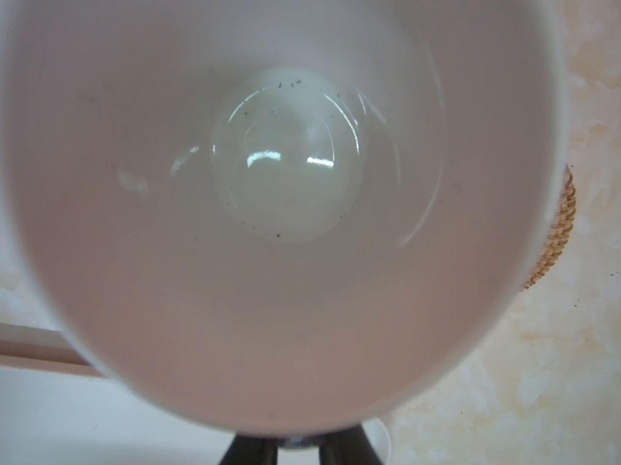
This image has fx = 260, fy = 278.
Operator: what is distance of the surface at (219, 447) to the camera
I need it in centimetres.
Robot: 17.4cm
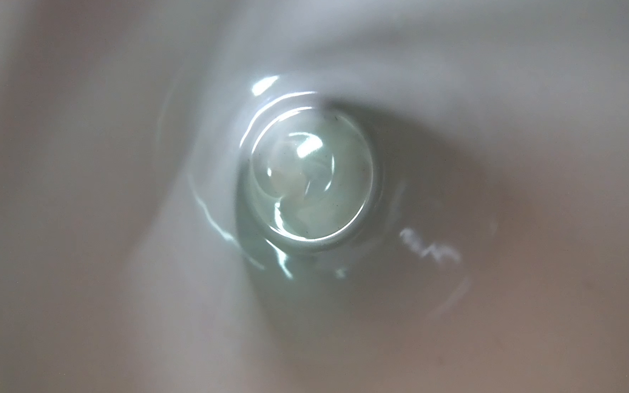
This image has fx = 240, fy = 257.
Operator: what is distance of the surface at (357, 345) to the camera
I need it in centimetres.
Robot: 8.1cm
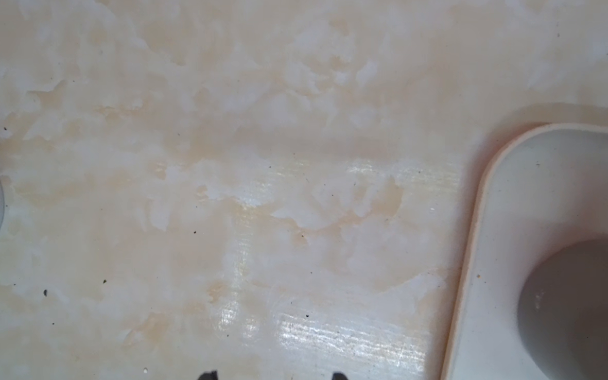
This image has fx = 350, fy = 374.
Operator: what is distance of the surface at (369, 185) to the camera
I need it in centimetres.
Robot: 19.4cm
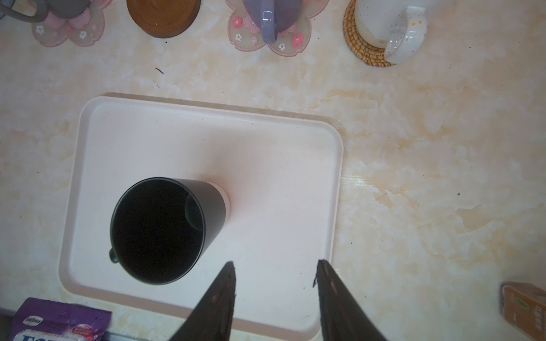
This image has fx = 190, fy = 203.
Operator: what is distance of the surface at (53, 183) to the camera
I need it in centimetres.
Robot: 29.2cm
